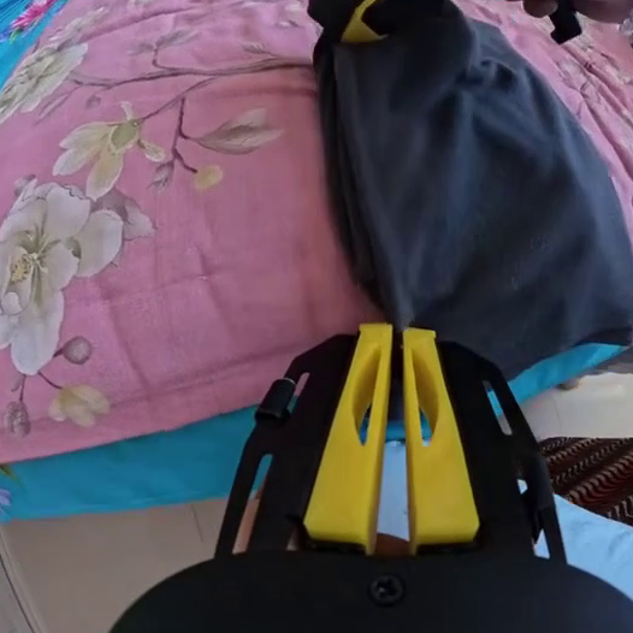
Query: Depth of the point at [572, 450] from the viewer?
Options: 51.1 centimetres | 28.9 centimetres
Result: 51.1 centimetres
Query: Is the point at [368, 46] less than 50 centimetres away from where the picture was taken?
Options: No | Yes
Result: Yes
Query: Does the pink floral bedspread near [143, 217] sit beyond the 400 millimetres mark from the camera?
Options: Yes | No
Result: No
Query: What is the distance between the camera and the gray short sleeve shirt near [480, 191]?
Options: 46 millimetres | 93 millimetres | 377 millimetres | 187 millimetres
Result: 187 millimetres
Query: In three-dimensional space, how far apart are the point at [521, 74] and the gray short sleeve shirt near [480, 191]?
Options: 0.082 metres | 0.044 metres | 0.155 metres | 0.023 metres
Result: 0.155 metres
